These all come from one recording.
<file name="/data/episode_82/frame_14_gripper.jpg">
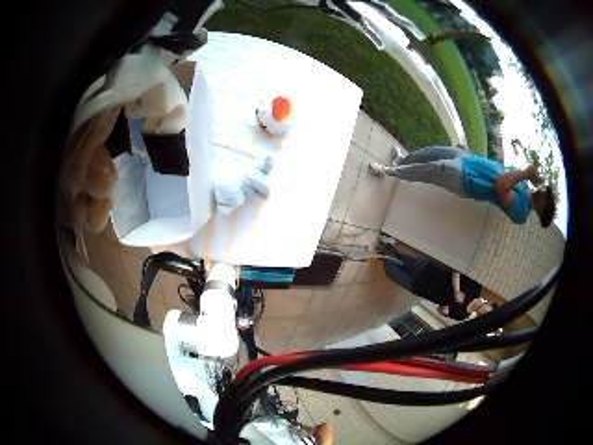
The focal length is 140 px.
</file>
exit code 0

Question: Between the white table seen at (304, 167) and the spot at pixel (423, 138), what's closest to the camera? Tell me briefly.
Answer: The white table seen at (304, 167), it seems.

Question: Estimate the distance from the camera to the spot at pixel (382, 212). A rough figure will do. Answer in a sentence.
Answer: I'd say 166 centimeters.

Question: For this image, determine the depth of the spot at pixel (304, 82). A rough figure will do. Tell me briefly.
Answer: Approximately 35 centimeters.

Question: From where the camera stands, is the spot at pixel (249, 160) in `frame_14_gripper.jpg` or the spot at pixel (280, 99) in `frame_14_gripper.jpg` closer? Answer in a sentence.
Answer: The spot at pixel (280, 99) in `frame_14_gripper.jpg` sits closer.

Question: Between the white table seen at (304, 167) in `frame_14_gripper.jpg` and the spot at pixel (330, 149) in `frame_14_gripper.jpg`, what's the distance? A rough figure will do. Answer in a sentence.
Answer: The distance is about 11 centimeters.

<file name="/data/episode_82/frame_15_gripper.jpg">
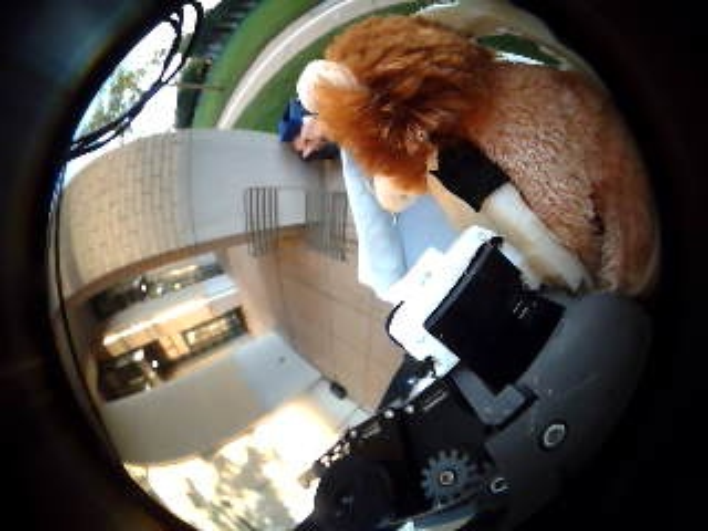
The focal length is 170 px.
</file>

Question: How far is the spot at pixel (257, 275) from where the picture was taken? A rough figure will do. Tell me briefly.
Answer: 353 centimeters or so.

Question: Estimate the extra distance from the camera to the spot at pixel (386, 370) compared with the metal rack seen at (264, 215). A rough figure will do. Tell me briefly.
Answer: 57 centimeters.

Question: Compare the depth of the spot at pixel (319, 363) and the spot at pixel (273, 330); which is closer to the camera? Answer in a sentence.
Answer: The spot at pixel (319, 363) is closest.

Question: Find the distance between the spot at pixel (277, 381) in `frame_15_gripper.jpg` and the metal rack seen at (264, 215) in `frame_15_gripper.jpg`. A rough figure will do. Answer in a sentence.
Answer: It comes to 318 centimeters.

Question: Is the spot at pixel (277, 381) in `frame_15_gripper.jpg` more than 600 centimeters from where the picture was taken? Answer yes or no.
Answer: No.

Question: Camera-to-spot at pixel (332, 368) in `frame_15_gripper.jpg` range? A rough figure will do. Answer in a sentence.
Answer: It's 249 centimeters away.

